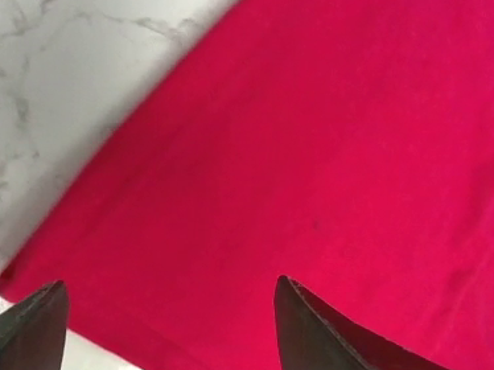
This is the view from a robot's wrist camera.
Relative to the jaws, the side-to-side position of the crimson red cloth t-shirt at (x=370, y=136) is 84 mm to the right.
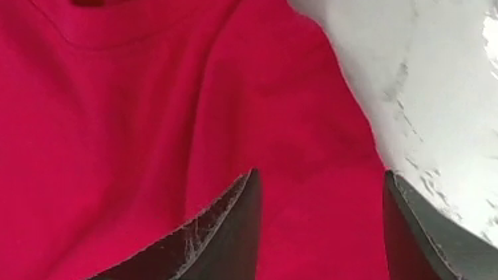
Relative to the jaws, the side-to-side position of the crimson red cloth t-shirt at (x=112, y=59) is 85 mm to the left.
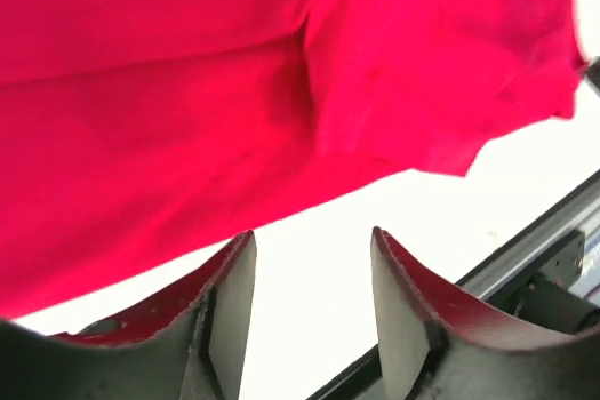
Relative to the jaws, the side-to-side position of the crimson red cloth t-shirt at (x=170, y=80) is 61 mm to the left.
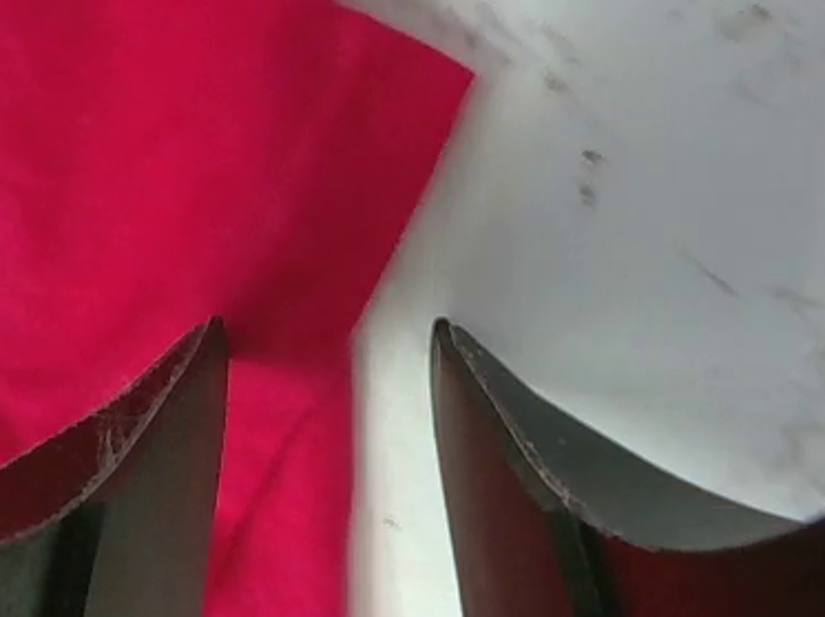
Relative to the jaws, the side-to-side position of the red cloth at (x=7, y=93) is 60 mm to the left.
